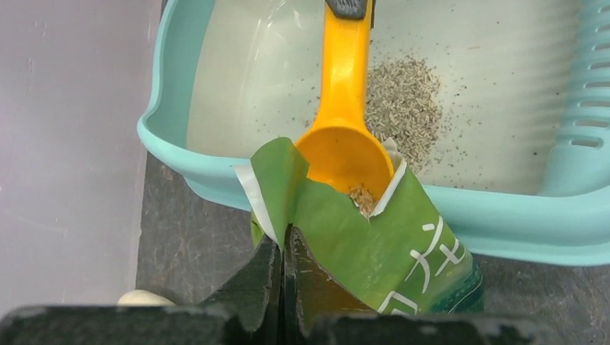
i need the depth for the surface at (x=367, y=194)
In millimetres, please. Looks like 224 mm.
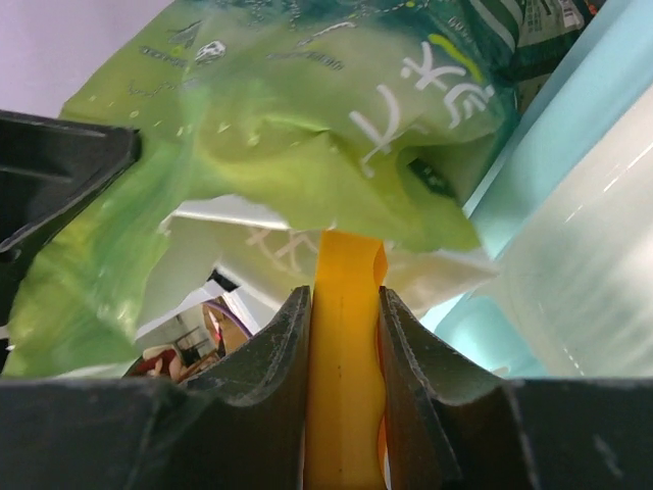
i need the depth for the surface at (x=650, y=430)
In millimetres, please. Looks like 30 mm.
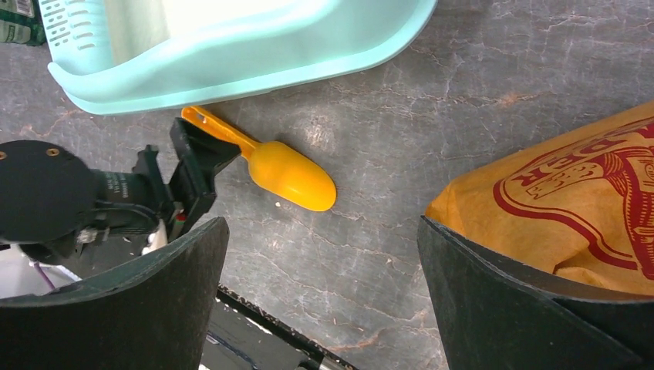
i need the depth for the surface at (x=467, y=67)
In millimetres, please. Looks like 351 mm.
